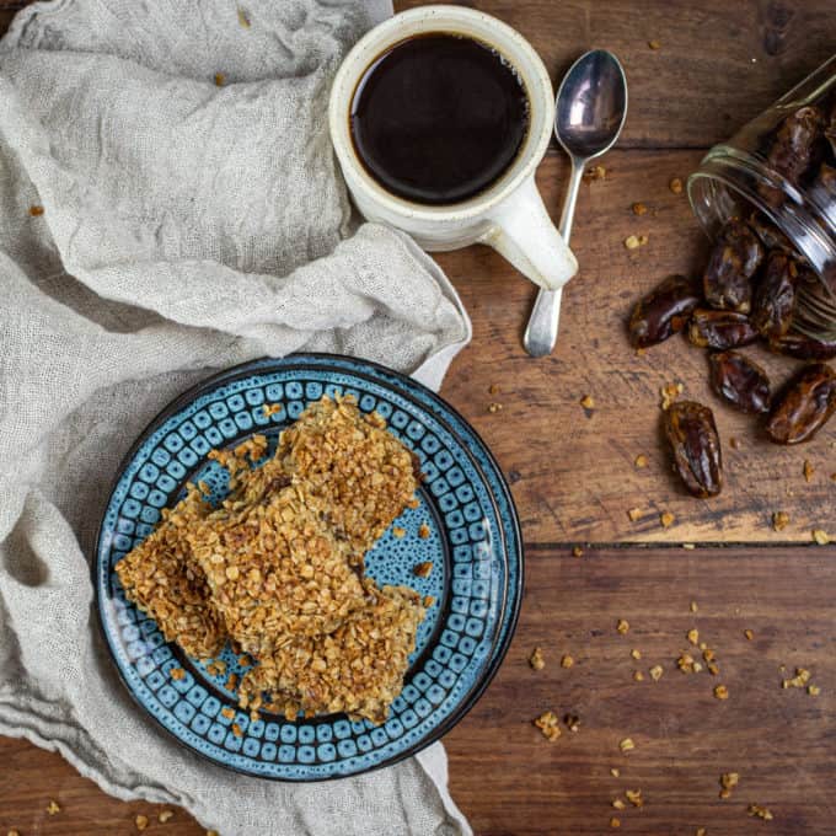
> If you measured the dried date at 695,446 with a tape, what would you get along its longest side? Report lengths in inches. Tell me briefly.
Somewhere around 1.7 inches.
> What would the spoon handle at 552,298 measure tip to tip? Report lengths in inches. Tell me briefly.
About 3.5 inches, I think.
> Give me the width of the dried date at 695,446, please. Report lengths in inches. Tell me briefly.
About 0.9 inches, judging by the image.
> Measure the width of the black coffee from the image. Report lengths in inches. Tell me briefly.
2.9 inches wide.
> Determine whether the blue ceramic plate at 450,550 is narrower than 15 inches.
yes
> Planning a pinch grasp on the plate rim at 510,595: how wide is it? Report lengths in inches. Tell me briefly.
7.2 inches or so.
